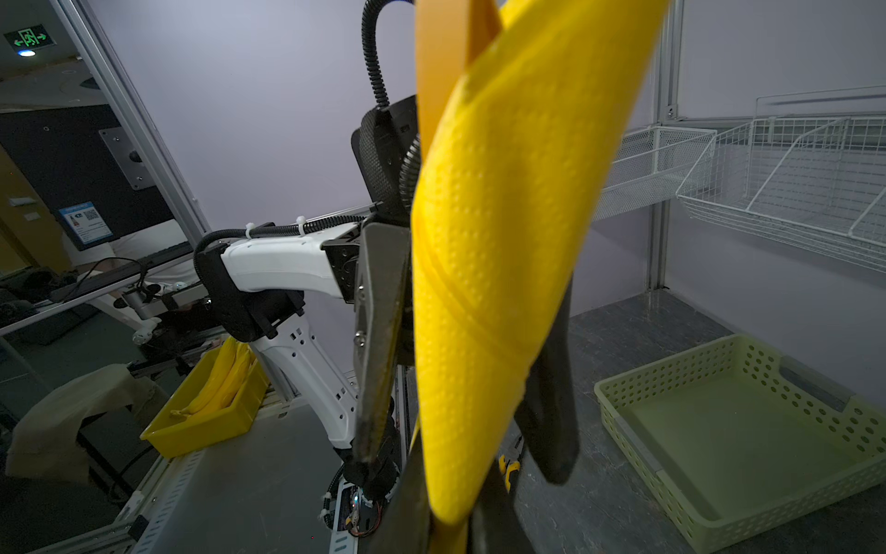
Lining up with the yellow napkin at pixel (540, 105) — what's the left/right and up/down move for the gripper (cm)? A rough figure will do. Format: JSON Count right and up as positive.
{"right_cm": 1, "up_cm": 9}

